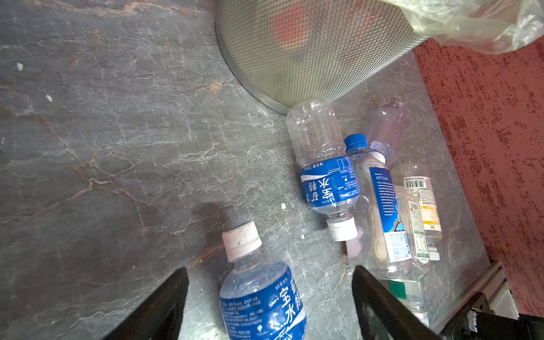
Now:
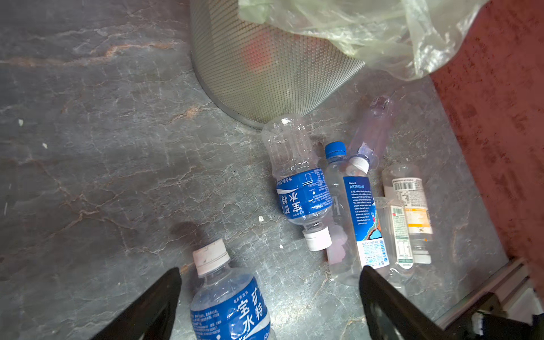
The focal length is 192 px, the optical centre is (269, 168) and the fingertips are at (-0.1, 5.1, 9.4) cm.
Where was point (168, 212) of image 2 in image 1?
[190, 190]
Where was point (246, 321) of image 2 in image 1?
[288, 310]
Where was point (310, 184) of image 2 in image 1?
[341, 171]
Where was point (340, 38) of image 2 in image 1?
[416, 8]
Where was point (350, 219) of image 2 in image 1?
[376, 210]
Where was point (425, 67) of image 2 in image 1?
[522, 39]
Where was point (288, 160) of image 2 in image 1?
[319, 145]
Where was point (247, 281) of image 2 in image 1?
[284, 268]
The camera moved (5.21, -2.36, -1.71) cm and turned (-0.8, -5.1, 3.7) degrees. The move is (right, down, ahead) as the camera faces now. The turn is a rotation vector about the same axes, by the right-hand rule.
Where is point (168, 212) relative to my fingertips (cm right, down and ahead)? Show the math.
Match in image 1: (190, 190)
Lens distortion: small
Without the rotation = (190, 190) rotated by (0.8, 5.1, -3.7) degrees = (211, 191)
Disparity in x = 211 − 168 = 43 px
Pixels from centre = 211 − 269 = -58 px
Depth = (focal length × move right − pixels from centre × move ahead) ÷ disparity = (192 × 5.21 − (-58) × (-1.71)) ÷ 43 = (1000.32 − 99.18) ÷ 43 = 901.14 ÷ 43 = 21.0 cm
Right of the camera ≈ -11.1 cm
Down from the camera ≈ 4.5 cm
Offset = (right, down, depth) − fingertips = (-11.1, 4.5, 21.0) − (-0.1, 5.1, 9.4) = (-11.0, -0.6, 11.6) cm
Between the fingers? no
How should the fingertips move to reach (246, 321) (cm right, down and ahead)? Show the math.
Match in image 1: (288, 310)
Lens distortion: small
Without the rotation = (288, 310) rotated by (0.8, 5.1, -3.7) degrees = (314, 306)
Disparity in x = 314 − 246 = 68 px
Pixels from centre = 314 − 269 = 45 px
Depth = (focal length × move right − pixels from centre × move ahead) ÷ disparity = (192 × 5.21 − 45 × (-1.71)) ÷ 68 = (1000.32 − (-76.95)) ÷ 68 = 1077.27 ÷ 68 = 15.8 cm
Right of the camera ≈ -1.9 cm
Down from the camera ≈ 11.8 cm
Offset = (right, down, depth) − fingertips = (-1.9, 11.8, 15.8) − (-0.1, 5.1, 9.4) = (-1.8, 6.7, 6.4) cm
Between the fingers? no
